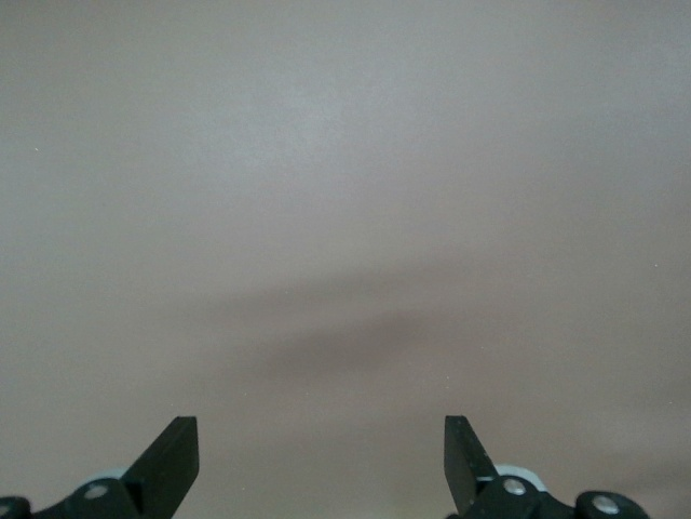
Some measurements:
> Tell me how far into the scene the surface at (x=484, y=234) sits, measured from the camera. Tell me briefly.
It's 57 cm away.
> What depth would a depth sensor at the camera report for the surface at (x=506, y=323)? Tell me briefly.
The surface at (x=506, y=323) sits about 60 cm away.
> Give me the direct distance from the surface at (x=484, y=234) to the surface at (x=179, y=358). Tell me briefly.
~45 cm
> From the surface at (x=280, y=207), how far is the surface at (x=525, y=164)? Tell me briefly.
I'd say 33 cm.
> distance camera the surface at (x=168, y=34)
Tell me briefly.
Around 50 cm.
> Give me the depth of the surface at (x=179, y=358). Tell me briefly.
Around 57 cm.
